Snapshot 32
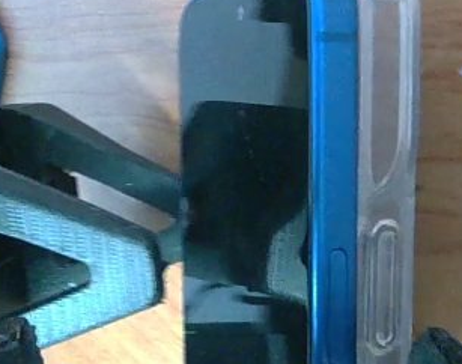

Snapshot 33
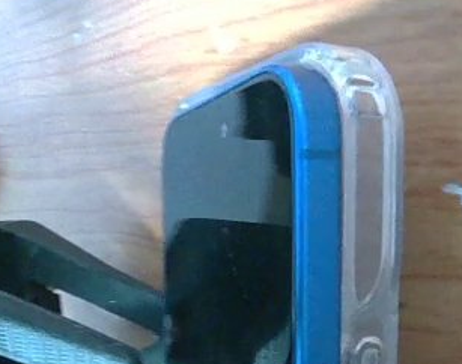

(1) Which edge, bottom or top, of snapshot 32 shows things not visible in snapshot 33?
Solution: Bottom
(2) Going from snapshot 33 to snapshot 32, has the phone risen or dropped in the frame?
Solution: Risen
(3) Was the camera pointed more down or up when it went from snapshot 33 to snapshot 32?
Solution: Down
